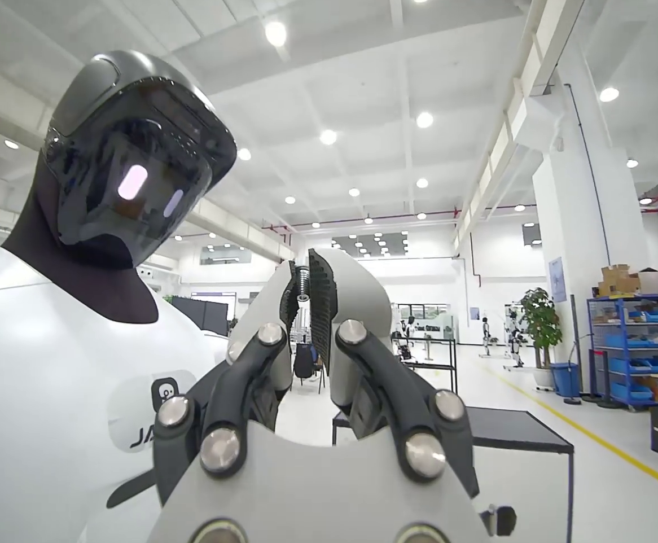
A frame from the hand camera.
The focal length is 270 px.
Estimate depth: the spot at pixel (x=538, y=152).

4.74m from the camera.

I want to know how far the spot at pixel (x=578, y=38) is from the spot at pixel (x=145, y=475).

About 5.94m apart.

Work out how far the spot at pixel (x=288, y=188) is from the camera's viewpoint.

Roughly 6.13m.

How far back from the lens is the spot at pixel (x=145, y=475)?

About 0.22m.

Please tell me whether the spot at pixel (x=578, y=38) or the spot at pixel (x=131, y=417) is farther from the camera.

It's the spot at pixel (x=578, y=38).

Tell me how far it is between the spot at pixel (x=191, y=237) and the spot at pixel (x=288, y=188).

The distance is about 2.87m.

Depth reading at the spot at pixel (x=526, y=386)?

Approximately 4.66m.

